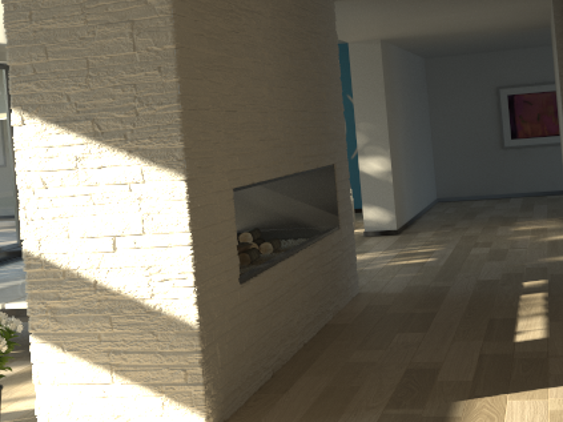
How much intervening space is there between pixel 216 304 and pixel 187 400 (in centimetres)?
41

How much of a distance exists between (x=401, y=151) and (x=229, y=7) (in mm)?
7861

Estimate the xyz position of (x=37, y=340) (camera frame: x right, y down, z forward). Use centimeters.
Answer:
(-94, 50, 455)

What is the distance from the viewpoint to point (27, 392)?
5.44m

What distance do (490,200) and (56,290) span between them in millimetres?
12066

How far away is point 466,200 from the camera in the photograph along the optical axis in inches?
645

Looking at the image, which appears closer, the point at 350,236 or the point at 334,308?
the point at 334,308

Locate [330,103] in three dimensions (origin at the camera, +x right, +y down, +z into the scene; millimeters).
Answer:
(307, -681, 7522)

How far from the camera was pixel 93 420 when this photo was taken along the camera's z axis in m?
4.53

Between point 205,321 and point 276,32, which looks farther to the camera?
point 276,32

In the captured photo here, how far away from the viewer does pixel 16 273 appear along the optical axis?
1091 cm

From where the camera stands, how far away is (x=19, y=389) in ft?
18.1

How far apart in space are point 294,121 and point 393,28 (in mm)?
4590

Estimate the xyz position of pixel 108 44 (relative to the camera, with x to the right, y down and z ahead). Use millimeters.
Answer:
(-650, -628, 4400)

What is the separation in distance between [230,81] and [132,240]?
0.99 m

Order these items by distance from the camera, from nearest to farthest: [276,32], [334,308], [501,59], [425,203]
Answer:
[276,32] < [334,308] < [425,203] < [501,59]

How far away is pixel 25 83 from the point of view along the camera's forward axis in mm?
4476

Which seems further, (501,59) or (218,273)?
(501,59)

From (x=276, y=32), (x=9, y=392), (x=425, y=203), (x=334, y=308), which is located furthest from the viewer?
(x=425, y=203)

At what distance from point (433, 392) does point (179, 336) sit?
1.16 m

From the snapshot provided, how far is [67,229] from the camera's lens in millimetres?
4487

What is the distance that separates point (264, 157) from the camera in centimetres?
562

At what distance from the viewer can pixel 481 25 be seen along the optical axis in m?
11.4
